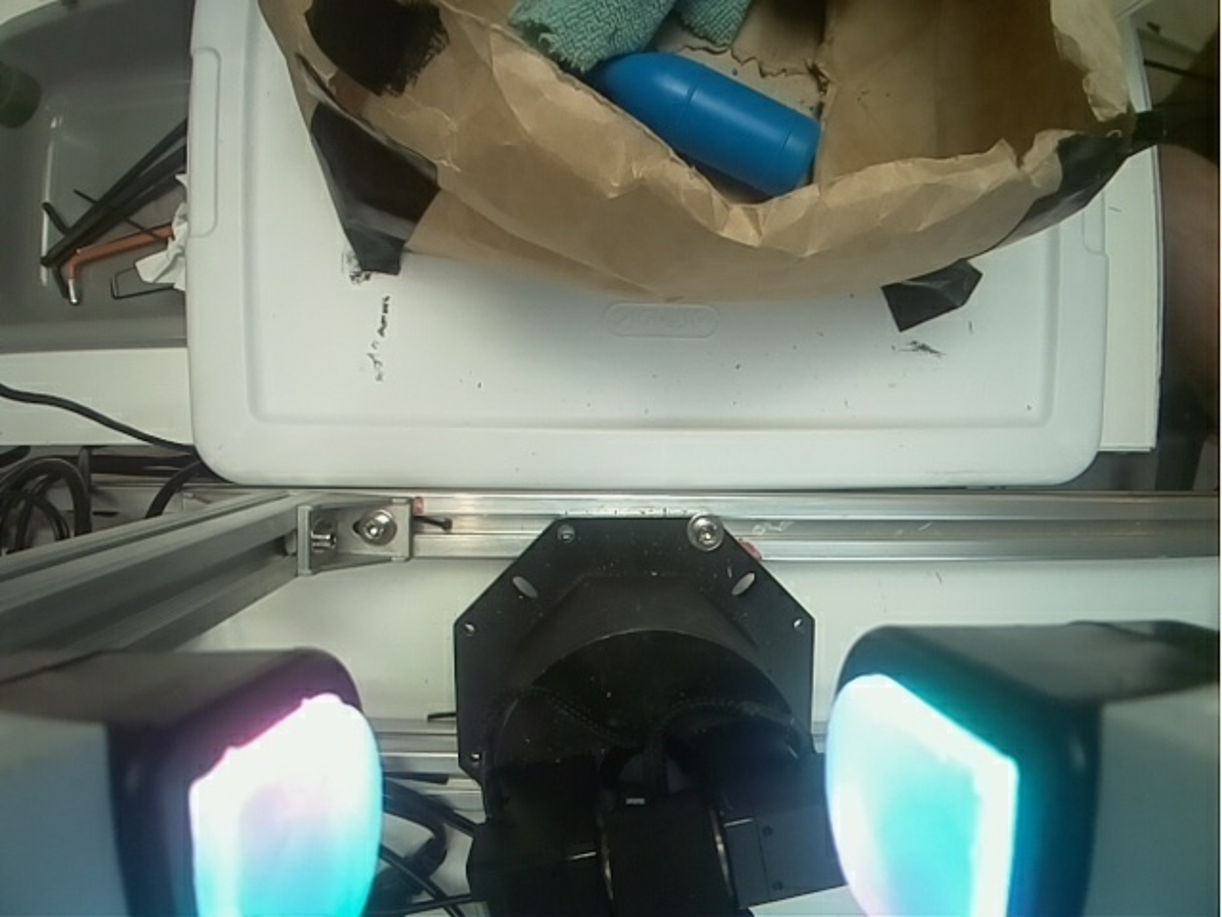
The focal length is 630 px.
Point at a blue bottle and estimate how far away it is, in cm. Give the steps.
Location: (722, 125)
Opposite edges: (599, 66), (811, 167)
Apparent size = √((811 − 599)² + (167 − 66)²) = 235 px
Physical size ≈ 9.7 cm
Distance from the camera = focal length × physical size ÷ apparent size = 630 × 9.7 ÷ 235 = 26.0 cm
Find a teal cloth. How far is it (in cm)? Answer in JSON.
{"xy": [579, 33], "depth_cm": 23.2}
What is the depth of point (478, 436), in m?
0.292
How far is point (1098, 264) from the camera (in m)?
0.286
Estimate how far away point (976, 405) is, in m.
0.290
